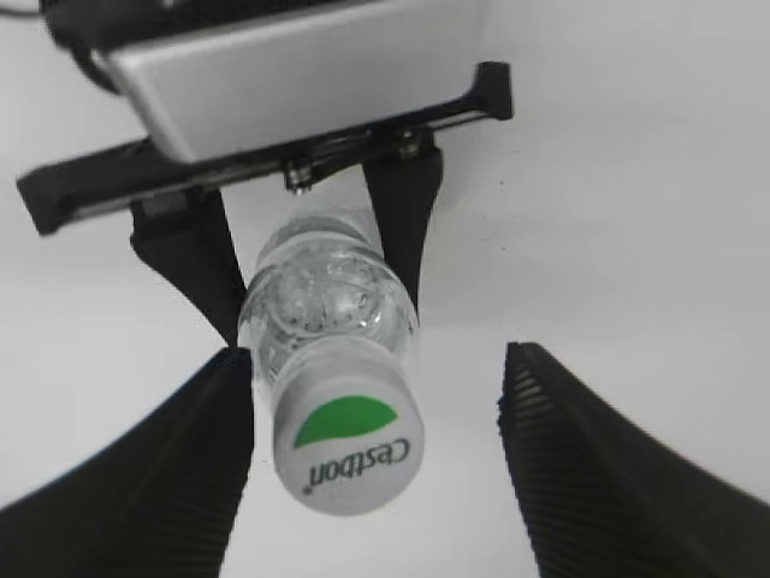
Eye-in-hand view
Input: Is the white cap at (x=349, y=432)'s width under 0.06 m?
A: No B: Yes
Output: B
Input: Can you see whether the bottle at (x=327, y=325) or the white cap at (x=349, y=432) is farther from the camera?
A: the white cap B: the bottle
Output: B
